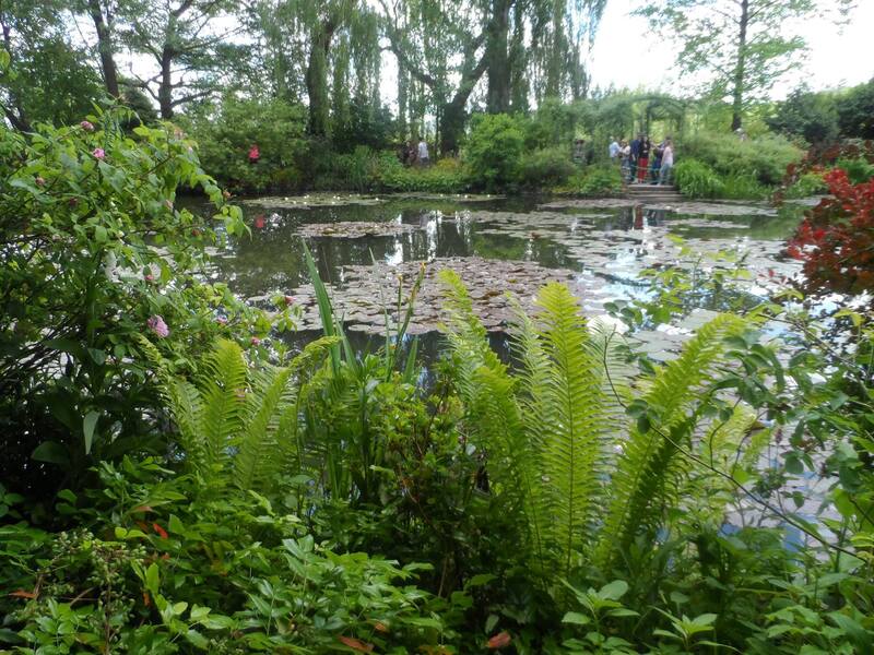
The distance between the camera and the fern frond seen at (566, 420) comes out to 2.3m.
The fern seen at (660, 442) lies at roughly 2.3m from the camera.
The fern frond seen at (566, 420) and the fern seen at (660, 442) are 0.3m apart.
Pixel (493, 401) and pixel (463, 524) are 0.4m apart.
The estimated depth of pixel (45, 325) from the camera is 2.5m.
